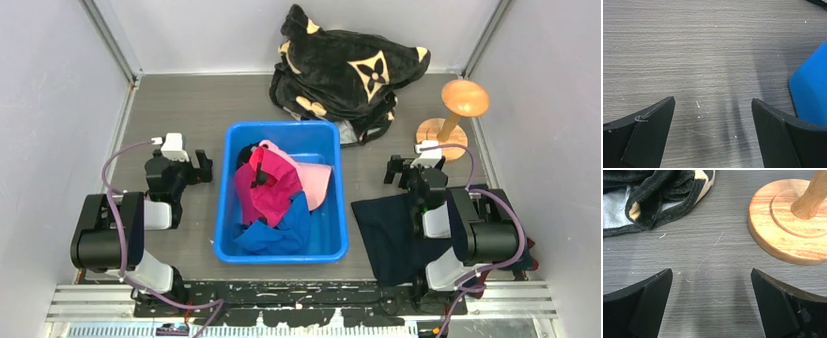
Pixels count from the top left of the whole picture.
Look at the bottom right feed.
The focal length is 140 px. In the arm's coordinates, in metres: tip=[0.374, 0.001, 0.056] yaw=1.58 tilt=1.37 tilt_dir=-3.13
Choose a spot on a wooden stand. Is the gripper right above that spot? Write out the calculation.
Wooden stand: at (788, 222)
Going straight down, the gripper lands at: (712, 283)
Offset right in the image ≈ 0.107 m
Offset up in the image ≈ 0.075 m
Image right, in the arm's axes = (cos(yaw), sin(yaw)) = (cos(1.58), sin(1.58)) = (-0.009, 1.000)
Image up, in the arm's axes = (-sin(yaw), cos(yaw)) = (-1.000, -0.009)
Move = offset right * image right + offset up * image up = 0.107 * (-0.009, 1.000) + 0.075 * (-1.000, -0.009) = (-0.076, 0.106) m
Target = tip + move = (0.374, 0.001) + (-0.076, 0.106) = (0.298, 0.107) m
Length of the move = sqrt((-0.076)^2 + 0.106^2) = 0.130 m
Lined up (within 0.02 m)? 0.130 >= 0.02, so no
